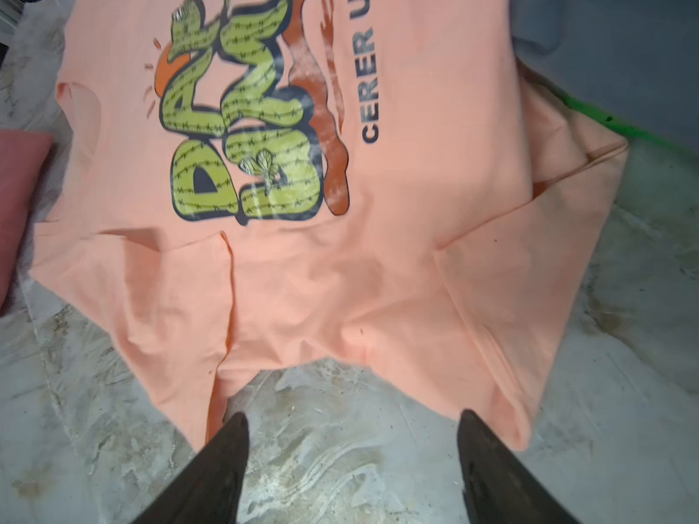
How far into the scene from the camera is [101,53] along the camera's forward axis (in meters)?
0.306

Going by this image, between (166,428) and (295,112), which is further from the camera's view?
(166,428)

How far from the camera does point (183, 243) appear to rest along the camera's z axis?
27.1 cm

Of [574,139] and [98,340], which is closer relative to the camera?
[574,139]

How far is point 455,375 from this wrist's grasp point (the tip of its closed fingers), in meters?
0.121

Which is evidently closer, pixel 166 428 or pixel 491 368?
pixel 491 368

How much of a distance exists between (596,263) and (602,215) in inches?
1.18

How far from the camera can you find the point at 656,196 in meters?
0.191

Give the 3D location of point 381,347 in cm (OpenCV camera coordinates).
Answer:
(2.2, 5.5, 20.4)

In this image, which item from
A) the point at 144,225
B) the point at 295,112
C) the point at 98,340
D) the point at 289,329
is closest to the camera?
the point at 295,112

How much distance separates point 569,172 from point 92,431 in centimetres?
45.6

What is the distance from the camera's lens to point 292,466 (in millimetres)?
223

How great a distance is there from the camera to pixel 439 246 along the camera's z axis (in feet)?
0.658

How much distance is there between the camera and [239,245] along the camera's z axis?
0.812ft

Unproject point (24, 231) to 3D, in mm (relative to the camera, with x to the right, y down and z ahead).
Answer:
(-410, -36, 376)

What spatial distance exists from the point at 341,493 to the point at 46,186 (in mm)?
489

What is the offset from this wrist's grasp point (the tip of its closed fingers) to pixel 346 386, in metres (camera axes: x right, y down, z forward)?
(-0.002, 0.038, 0.127)

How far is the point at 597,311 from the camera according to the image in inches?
7.38

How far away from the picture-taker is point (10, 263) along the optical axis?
358 millimetres

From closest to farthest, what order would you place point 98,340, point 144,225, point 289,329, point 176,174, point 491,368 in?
1. point 491,368
2. point 289,329
3. point 176,174
4. point 144,225
5. point 98,340

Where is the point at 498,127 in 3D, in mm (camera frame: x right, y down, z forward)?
(88, -75, 172)

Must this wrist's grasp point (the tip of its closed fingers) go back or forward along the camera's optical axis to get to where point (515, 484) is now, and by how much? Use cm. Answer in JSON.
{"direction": "back", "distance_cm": 3.0}

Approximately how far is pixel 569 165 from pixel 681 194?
68 mm

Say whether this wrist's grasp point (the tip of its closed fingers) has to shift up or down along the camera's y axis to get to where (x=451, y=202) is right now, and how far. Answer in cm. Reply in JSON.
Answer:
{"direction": "up", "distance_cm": 8.6}

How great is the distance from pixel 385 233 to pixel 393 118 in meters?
0.071

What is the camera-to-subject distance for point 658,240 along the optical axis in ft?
0.610

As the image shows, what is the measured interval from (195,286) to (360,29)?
0.229 meters
